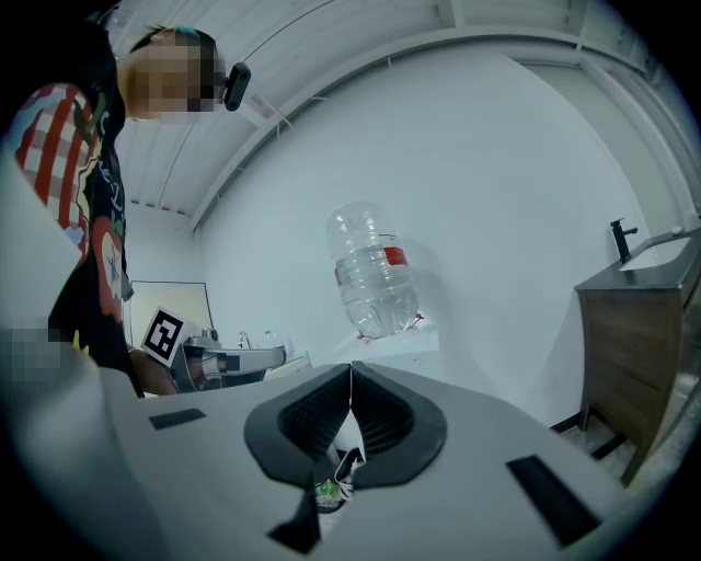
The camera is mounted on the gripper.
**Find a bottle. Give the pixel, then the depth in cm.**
(374, 274), 46 centimetres

